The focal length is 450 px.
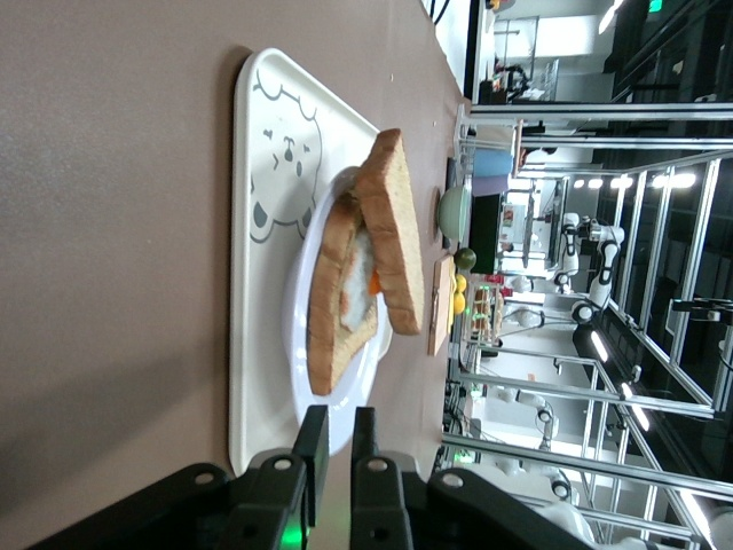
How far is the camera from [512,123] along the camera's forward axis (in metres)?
1.260

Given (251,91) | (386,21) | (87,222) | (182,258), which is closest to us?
(87,222)

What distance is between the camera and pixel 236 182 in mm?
241

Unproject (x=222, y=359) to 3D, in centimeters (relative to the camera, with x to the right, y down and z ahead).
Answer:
(-8.3, 4.5, 25.1)

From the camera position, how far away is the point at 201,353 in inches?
9.10

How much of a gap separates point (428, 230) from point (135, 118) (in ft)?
2.617

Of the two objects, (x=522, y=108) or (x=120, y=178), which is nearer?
(x=120, y=178)

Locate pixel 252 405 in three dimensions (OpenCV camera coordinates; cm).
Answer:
(-7.5, 7.9, 28.1)

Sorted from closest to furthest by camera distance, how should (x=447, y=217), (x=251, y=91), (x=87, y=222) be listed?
(x=87, y=222) < (x=251, y=91) < (x=447, y=217)

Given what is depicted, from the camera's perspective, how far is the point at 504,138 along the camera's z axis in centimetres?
126.4

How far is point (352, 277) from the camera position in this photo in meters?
0.302

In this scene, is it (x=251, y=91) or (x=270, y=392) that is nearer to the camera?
(x=251, y=91)

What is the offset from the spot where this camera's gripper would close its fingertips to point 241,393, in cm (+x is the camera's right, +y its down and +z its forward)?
(-6.4, 0.3, 9.2)

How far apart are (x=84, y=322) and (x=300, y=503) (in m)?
0.110

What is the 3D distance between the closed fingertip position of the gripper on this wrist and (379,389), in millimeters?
474

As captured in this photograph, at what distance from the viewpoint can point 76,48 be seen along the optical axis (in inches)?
5.94

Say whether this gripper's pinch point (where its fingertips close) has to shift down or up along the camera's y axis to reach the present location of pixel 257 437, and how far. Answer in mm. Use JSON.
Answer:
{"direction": "down", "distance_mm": 40}

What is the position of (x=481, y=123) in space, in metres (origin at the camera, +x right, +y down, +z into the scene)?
(0.315, -0.444, 1.251)

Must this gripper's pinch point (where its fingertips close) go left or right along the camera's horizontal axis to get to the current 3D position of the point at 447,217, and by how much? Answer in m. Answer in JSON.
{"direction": "right", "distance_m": 0.188}

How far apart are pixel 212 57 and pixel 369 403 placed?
0.458m

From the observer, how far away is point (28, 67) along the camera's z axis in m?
0.137

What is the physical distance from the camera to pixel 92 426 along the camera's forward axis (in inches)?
6.71

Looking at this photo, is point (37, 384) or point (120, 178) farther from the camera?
point (120, 178)

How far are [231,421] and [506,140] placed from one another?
3.960 ft

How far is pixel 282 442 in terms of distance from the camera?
328 millimetres

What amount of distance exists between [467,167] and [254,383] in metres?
1.097

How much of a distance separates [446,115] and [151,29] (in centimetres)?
93.6
